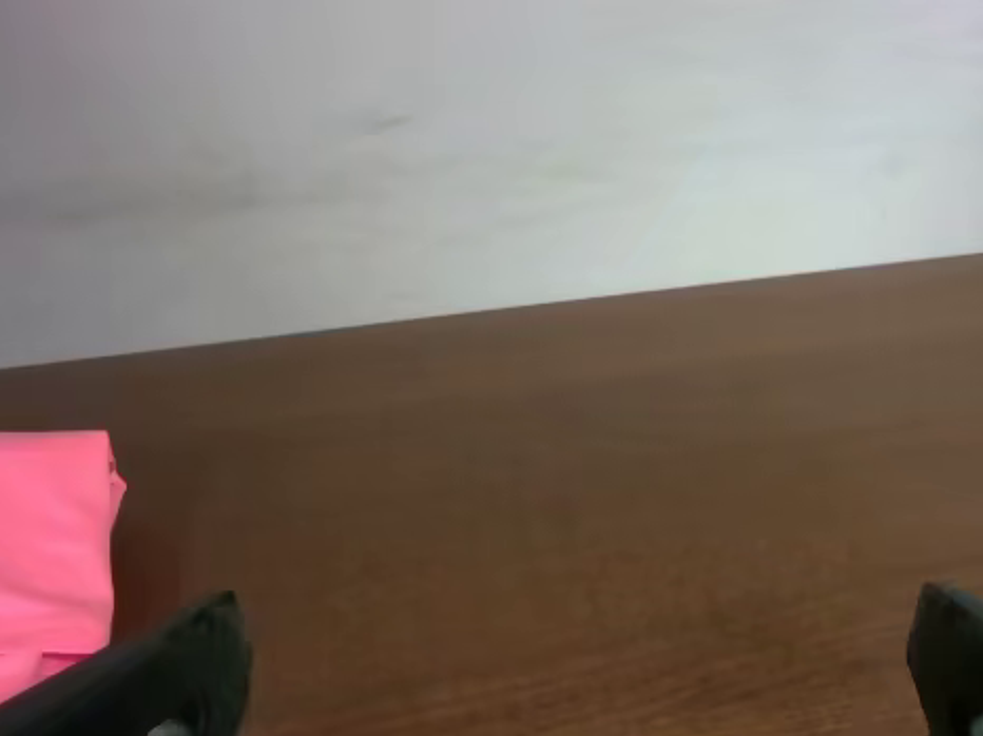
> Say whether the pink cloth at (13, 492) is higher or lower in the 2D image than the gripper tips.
higher
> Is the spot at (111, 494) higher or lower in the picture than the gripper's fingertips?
higher
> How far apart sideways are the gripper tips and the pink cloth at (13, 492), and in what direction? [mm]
left 271 millimeters
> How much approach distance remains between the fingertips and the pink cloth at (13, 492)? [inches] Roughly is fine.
8 inches
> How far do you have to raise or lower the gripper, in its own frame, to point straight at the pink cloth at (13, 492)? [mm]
down 117 millimeters
